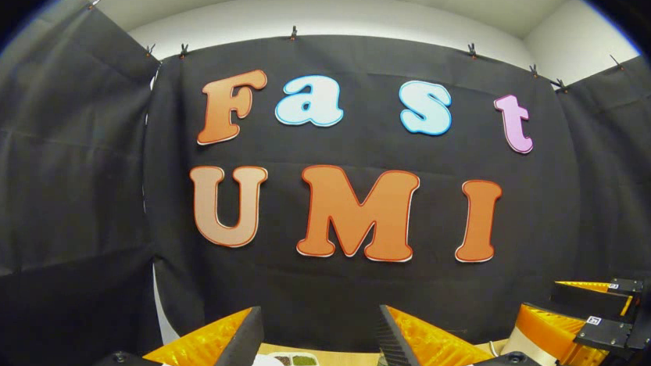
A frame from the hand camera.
The depth at point 502,300 is 58 cm.
In camera coordinates, point 142,80 has a depth of 91 cm.
The distance from point 189,281 to point 406,238 is 91 cm.
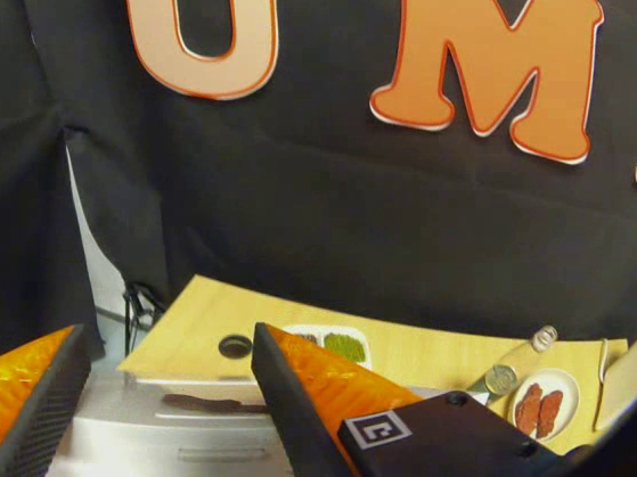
The depth at point 349,328 is 67 cm.
In camera coordinates, point 337,138 has a depth of 54 cm.
The distance from point 465,66 to point 443,177 is 18 cm.
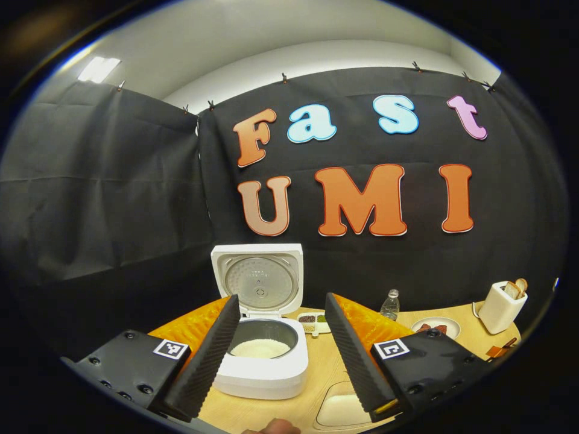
The depth at point 196,111 is 121 cm.
In camera coordinates, point 128,307 has a depth of 50 cm.
The distance from point 128,307 to point 166,126 is 115 cm.
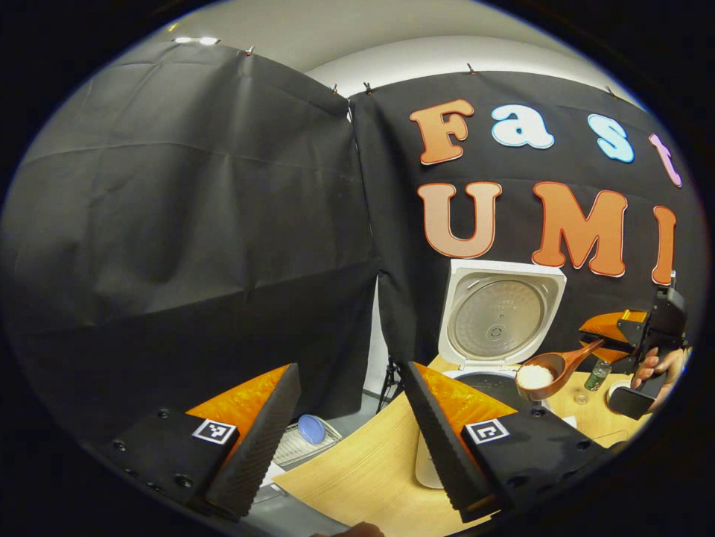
The depth at point 482,206 is 75 cm.
In camera coordinates, point 208,307 has a depth of 46 cm.
The distance from point 208,307 to point 363,342 is 88 cm.
